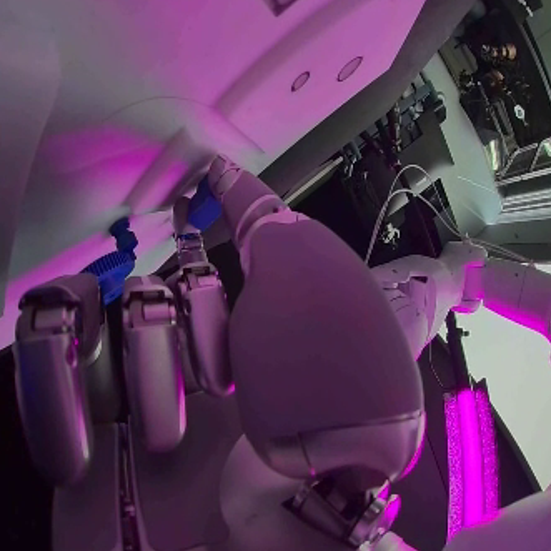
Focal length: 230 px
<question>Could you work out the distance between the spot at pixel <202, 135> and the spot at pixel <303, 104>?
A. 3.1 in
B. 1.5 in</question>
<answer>A</answer>
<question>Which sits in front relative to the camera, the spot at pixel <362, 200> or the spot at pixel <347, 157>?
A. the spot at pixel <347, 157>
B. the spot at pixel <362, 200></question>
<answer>A</answer>
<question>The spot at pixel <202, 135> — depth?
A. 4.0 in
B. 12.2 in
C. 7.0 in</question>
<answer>A</answer>
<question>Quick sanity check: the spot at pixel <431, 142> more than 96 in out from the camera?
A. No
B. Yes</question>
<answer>A</answer>
